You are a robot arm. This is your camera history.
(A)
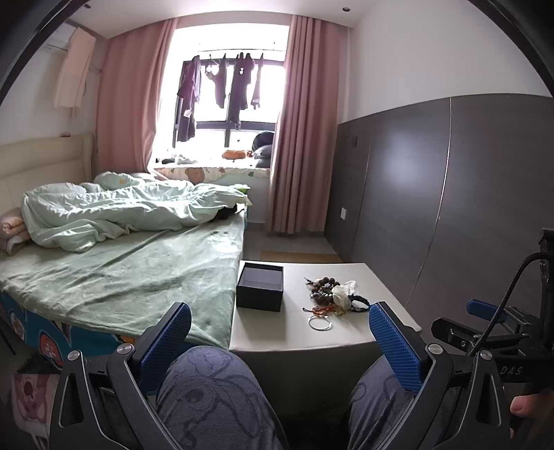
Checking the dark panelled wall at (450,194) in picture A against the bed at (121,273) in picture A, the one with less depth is the bed.
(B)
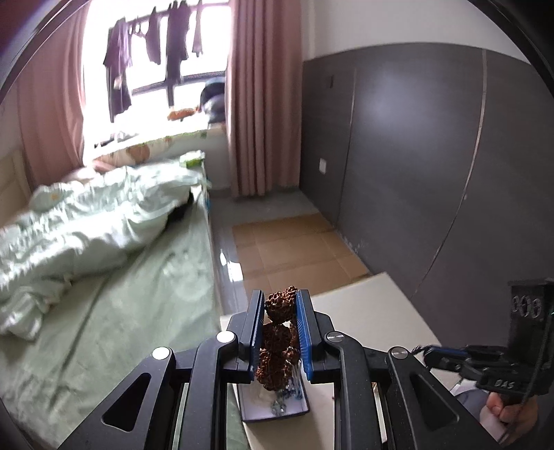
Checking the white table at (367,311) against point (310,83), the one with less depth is the white table at (367,311).
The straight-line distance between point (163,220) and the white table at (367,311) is 0.67 metres.
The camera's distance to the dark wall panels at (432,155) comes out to 0.59 metres.
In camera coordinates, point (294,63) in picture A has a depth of 1.45 metres.
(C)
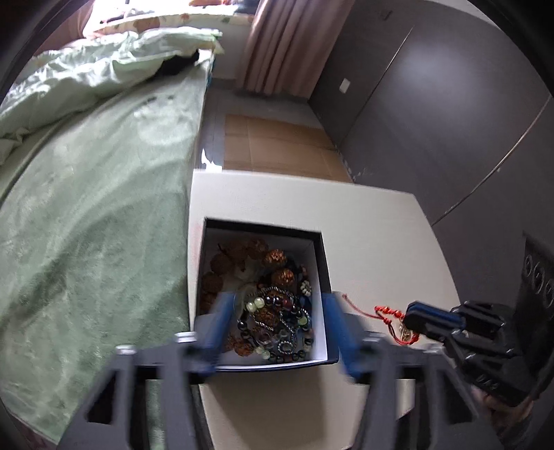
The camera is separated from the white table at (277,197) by 0.27 metres.
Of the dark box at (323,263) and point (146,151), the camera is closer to the dark box at (323,263).
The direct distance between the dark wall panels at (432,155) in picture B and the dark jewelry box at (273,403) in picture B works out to 0.87 metres.
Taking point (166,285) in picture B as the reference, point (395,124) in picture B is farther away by 0.22 metres.
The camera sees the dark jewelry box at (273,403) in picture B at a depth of 0.25 metres.
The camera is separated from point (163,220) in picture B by 0.65 metres.
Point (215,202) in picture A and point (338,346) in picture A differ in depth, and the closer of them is point (338,346) in picture A.
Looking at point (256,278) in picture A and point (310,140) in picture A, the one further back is point (310,140) in picture A.
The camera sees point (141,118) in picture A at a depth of 1.47 metres.
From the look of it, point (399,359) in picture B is 0.06 metres from the camera.
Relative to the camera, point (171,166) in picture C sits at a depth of 0.26 metres.
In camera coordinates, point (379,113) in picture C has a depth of 0.84 metres.
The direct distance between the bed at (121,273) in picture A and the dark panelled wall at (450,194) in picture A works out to 1.20 metres.
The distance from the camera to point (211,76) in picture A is 1.84 metres.
